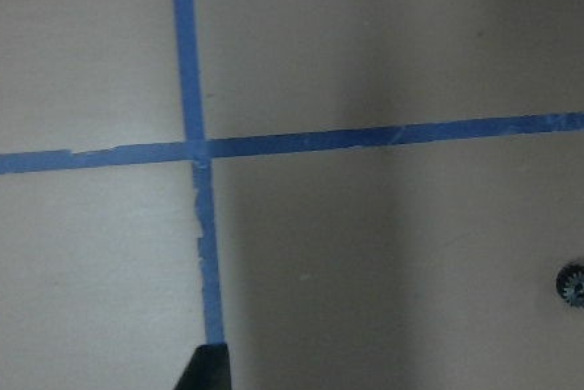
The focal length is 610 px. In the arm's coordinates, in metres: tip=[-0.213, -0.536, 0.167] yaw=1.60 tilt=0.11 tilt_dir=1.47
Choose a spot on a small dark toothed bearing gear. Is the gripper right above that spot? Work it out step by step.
Small dark toothed bearing gear: pixel (578, 284)
Going straight down, the gripper lands at: (357, 201)
Offset right in the image: about 0.124 m
Offset up in the image: about -0.055 m
Image right, in the arm's axes = (cos(yaw), sin(yaw)) = (cos(1.60), sin(1.60)) = (-0.029, 1.000)
Image up, in the arm's axes = (-sin(yaw), cos(yaw)) = (-1.000, -0.029)
Move = offset right * image right + offset up * image up = 0.124 * (-0.029, 1.000) + (-0.055) * (-1.000, -0.029) = (0.051, 0.126) m
New position = tip + move = (-0.213, -0.536) + (0.051, 0.126) = (-0.162, -0.410) m
Distance to move = sqrt(0.051^2 + 0.126^2) = 0.136 m
Lined up (within 0.02 m)? 0.136 >= 0.02, so no
